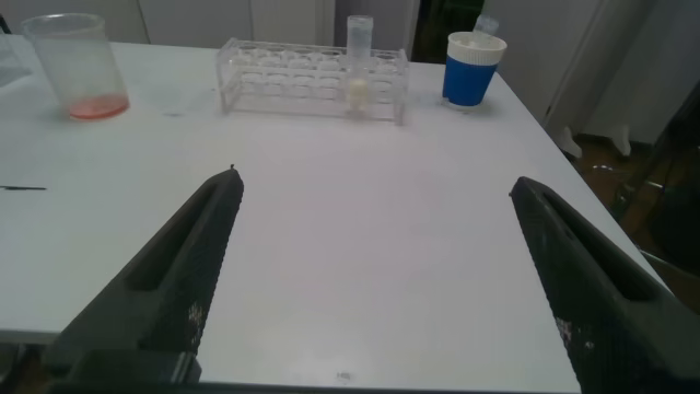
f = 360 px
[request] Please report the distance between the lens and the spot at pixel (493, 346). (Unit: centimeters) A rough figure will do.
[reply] 24 cm
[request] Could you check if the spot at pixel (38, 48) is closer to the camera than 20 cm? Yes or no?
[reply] no
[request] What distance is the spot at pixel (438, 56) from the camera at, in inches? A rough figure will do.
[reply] 105 in
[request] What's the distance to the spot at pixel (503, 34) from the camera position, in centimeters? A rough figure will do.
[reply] 142 cm
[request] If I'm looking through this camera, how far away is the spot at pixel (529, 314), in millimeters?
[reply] 260 mm
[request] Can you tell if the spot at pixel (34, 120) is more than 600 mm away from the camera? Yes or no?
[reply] no
